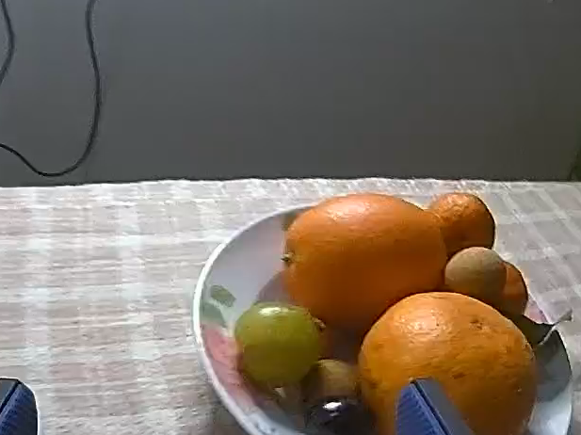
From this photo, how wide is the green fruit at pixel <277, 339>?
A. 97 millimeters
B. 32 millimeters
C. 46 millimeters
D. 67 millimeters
B. 32 millimeters
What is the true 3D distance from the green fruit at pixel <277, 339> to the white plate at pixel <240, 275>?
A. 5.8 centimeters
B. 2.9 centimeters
A. 5.8 centimeters
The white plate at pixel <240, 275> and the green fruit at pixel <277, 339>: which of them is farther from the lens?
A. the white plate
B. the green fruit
A. the white plate
